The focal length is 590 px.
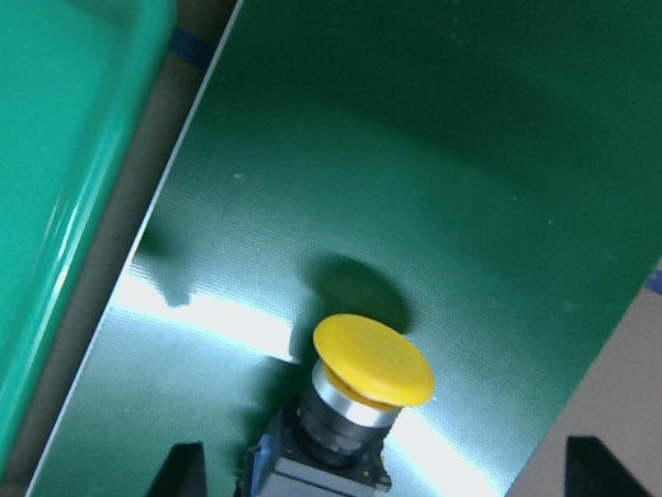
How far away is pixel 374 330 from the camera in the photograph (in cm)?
17.8

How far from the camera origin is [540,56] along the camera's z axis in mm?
166

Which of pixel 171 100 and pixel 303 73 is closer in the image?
pixel 303 73

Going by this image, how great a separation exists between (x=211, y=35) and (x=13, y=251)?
11.6cm

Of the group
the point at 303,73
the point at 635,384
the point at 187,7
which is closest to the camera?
the point at 303,73

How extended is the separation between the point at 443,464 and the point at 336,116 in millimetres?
123

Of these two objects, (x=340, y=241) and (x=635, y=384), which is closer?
(x=340, y=241)

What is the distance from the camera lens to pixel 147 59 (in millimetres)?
198

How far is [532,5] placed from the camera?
0.161 m

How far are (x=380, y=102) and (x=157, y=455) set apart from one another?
13.4 centimetres

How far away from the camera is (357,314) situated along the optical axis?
0.185m

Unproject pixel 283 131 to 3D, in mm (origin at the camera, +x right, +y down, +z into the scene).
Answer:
(-13, -33, 166)

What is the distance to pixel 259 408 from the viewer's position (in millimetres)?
193

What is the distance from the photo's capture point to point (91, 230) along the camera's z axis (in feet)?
0.705

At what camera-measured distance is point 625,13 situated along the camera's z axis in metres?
0.164

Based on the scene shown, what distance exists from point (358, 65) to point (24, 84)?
0.132 m

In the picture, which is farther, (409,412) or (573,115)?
(409,412)

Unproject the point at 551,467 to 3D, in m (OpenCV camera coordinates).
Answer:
(0.110, 0.108, 0.294)

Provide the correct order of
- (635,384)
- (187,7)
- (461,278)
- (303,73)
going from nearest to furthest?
(303,73) → (461,278) → (187,7) → (635,384)

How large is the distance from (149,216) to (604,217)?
0.136 m

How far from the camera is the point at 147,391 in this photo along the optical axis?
188 millimetres

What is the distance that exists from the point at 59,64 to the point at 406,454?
186mm

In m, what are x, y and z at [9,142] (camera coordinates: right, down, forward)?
(-0.121, -0.040, 0.223)
